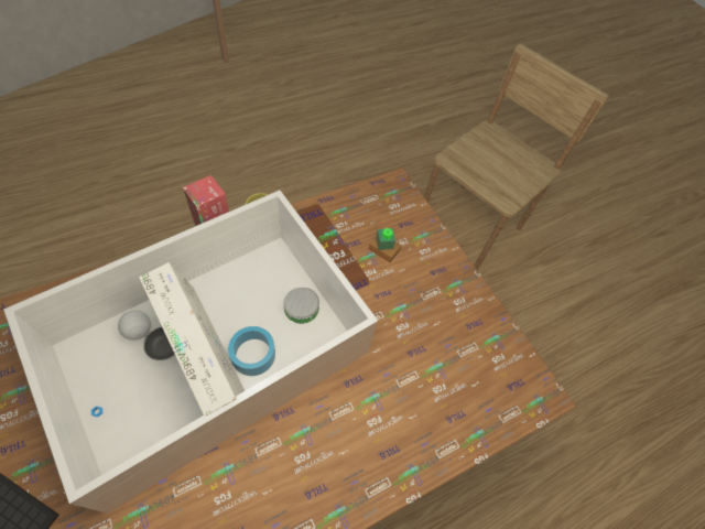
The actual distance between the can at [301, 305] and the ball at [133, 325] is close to 36.4 centimeters.
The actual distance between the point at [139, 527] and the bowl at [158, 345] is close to 35.9 centimeters.
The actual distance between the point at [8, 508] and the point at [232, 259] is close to 65.4 centimeters.
